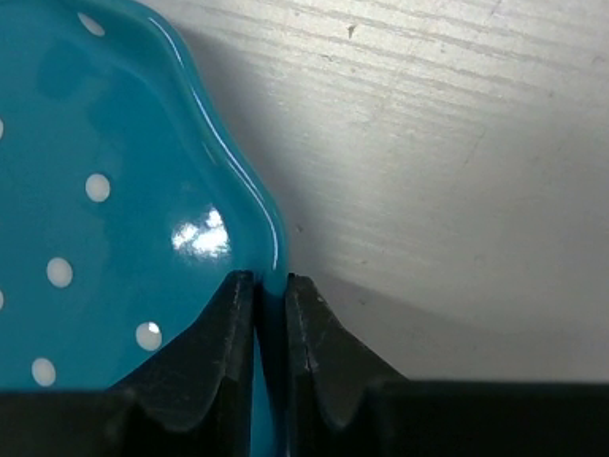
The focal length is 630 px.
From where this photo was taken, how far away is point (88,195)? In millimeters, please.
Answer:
Approx. 161 millimeters.
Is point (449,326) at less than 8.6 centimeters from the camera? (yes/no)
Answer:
No.
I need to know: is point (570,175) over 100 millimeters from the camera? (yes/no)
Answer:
Yes.
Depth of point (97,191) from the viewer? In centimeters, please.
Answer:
Approx. 16.1 centimeters.
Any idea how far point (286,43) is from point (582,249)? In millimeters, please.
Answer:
Approx. 83 millimeters.
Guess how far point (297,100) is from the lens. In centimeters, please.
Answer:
Approx. 15.1 centimeters.
